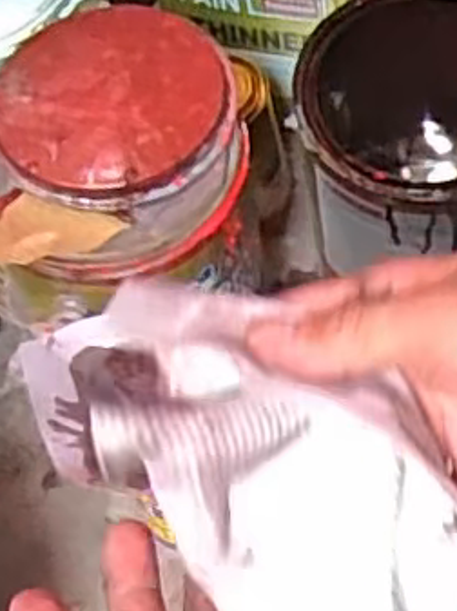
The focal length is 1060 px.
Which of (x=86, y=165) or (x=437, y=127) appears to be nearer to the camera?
(x=86, y=165)

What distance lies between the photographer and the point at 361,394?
331mm

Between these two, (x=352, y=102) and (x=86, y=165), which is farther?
(x=352, y=102)

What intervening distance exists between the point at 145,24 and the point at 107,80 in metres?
0.04

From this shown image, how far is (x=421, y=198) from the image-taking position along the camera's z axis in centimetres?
59.4

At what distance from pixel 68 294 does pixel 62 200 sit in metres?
0.05

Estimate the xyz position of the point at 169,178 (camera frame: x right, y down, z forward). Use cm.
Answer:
(-3.2, -7.0, 59.0)

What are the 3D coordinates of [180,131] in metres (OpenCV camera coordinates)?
(-0.026, -0.096, 0.596)

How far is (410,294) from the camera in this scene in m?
0.33

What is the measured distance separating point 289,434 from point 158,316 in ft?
0.19

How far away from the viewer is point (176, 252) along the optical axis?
1.945 ft

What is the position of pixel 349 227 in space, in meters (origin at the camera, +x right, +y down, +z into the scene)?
(0.076, -0.049, 0.664)

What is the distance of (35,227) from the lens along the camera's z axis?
59.3 centimetres

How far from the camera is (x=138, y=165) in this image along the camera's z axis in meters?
0.58

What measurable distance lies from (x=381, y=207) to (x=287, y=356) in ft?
0.96

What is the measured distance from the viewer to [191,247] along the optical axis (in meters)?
0.60

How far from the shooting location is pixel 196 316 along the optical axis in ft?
1.14

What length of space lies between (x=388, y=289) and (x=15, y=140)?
317 millimetres

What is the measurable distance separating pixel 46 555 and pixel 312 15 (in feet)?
1.34

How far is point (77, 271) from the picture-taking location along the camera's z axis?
22.99 inches
